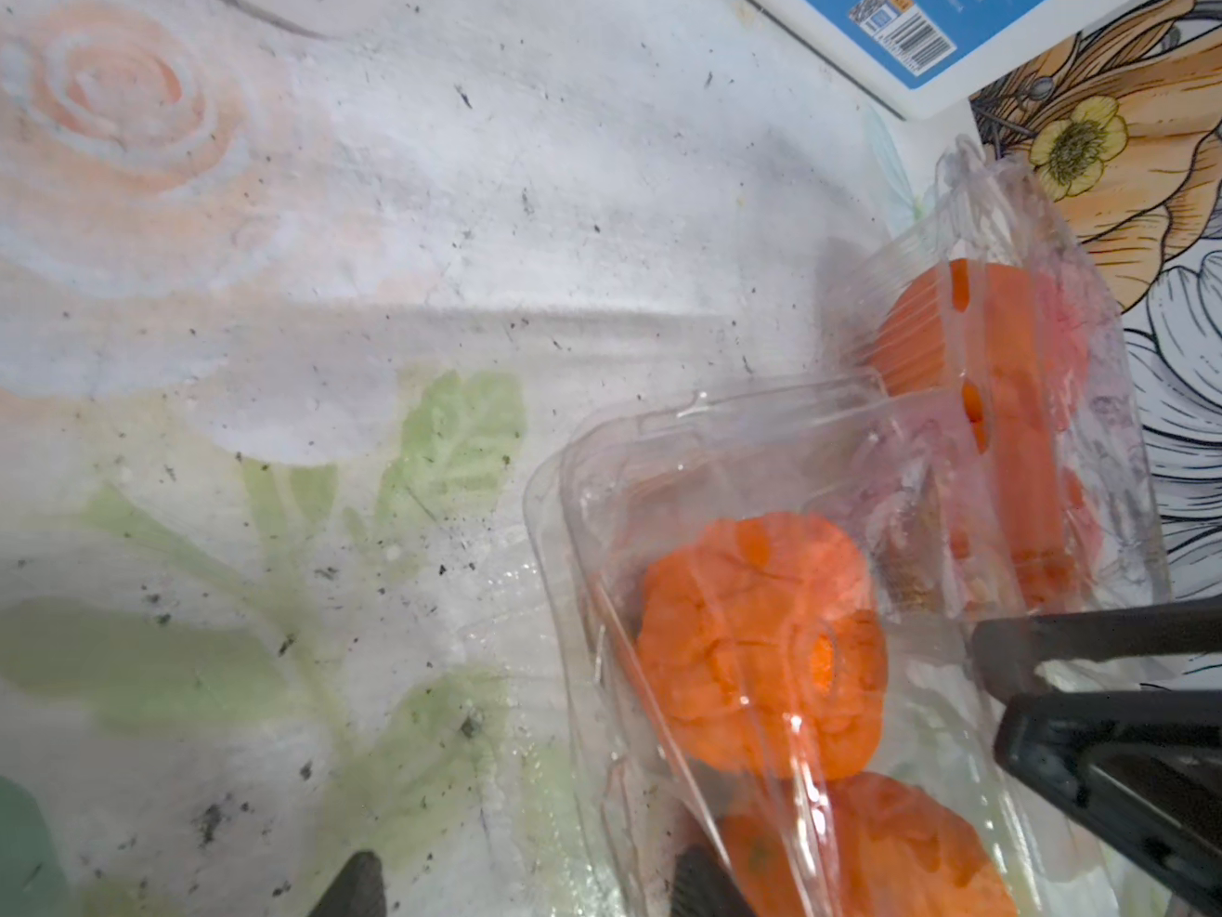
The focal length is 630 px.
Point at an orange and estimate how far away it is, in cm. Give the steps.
Location: (762, 659)
Opposite edges: (761, 517), (761, 772)
Size in the image = 772 − 517 = 255 px
Real size ≈ 5.3 cm
Depth = focal length × real size ÷ size in the image = 630 × 5.3 ÷ 255 = 13.1 cm
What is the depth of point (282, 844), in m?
0.112
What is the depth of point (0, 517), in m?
0.097
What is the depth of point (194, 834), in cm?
10.4
